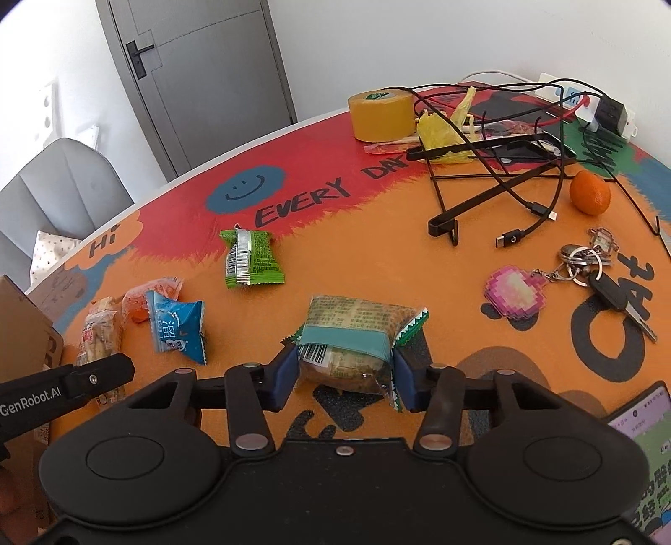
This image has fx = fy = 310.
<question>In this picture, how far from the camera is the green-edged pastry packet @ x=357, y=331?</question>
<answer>Roughly 13.8 cm.</answer>
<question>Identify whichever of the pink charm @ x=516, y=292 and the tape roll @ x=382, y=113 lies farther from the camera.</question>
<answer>The tape roll.</answer>
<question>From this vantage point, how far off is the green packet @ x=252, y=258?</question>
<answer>Roughly 21.6 cm.</answer>
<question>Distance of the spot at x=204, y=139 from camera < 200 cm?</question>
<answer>Yes.</answer>
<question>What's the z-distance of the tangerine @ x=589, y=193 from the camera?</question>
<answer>Roughly 20.6 cm.</answer>
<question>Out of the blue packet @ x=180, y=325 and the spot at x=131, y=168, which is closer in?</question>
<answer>The blue packet @ x=180, y=325.</answer>
